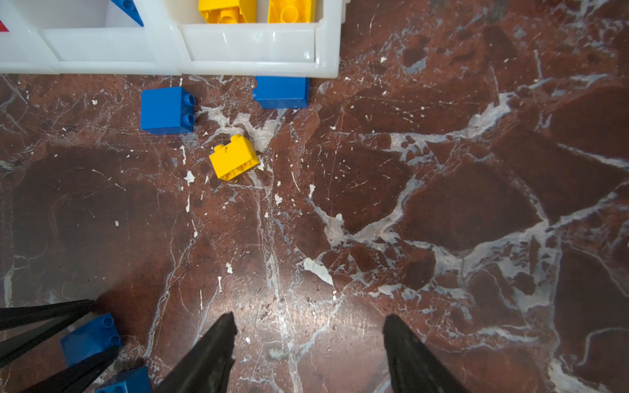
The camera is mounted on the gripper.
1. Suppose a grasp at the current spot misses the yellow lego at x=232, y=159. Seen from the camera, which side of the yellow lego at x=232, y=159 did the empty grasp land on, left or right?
right
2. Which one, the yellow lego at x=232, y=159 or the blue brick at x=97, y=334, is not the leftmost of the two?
the yellow lego
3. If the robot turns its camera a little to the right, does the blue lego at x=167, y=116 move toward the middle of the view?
no
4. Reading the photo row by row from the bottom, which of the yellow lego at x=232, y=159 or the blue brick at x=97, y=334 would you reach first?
the blue brick
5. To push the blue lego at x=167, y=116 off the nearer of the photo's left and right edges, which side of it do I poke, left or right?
right
